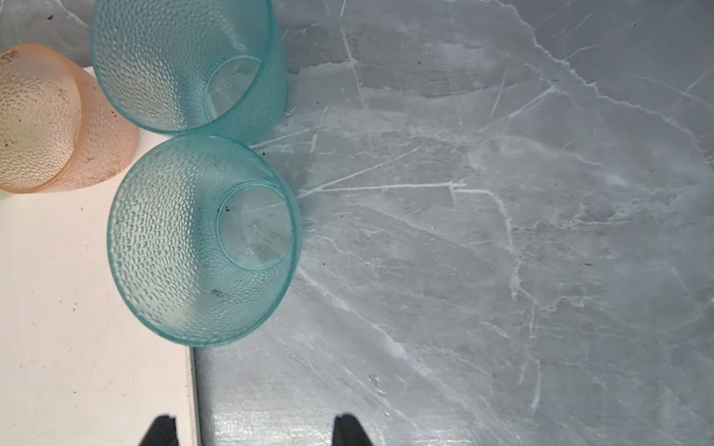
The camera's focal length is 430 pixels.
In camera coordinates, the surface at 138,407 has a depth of 27.6 cm.
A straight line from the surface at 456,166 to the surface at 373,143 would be 5.0 cm long.
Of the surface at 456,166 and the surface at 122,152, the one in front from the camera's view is the surface at 122,152.
